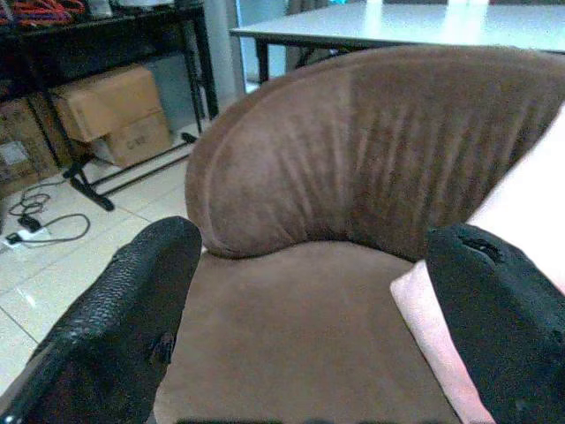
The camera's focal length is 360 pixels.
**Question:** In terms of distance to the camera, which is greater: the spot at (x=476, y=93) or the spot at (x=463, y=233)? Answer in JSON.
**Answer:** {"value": "spot at (x=476, y=93)"}

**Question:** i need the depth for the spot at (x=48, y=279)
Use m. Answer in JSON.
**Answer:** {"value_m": 1.209}

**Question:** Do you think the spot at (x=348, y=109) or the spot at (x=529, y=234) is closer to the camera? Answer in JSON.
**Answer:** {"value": "spot at (x=529, y=234)"}

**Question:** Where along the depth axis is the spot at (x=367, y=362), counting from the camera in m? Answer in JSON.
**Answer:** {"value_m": 0.492}

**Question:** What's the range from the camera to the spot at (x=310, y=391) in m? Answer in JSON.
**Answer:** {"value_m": 0.462}

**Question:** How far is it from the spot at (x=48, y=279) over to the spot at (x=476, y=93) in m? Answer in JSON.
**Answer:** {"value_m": 1.350}

